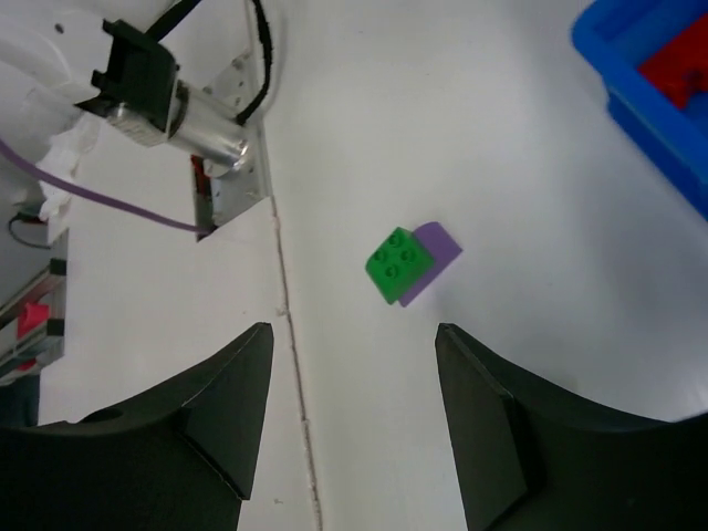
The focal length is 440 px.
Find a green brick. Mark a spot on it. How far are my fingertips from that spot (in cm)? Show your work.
Where the fingertips would meet: at (353, 334), depth ≈ 14.9 cm
Green brick: at (402, 260), depth ≈ 29.8 cm
Ahead = object depth - fingertip depth = 29.8 - 14.9 = 14.9 cm
Right of the fingertips ≈ 3.0 cm
Down from the fingertips ≈ -2.9 cm
Distance = √(ahead² + right² + down²) = √(14.9² + 3.0² + (-2.9)²) = 15.5 cm
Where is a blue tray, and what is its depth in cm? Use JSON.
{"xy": [617, 33], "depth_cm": 21.2}
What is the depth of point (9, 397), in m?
0.890
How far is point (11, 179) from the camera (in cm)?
107.0
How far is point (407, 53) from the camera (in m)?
0.375
